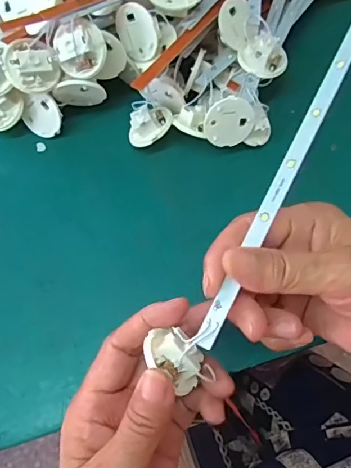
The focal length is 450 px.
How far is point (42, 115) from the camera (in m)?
0.341
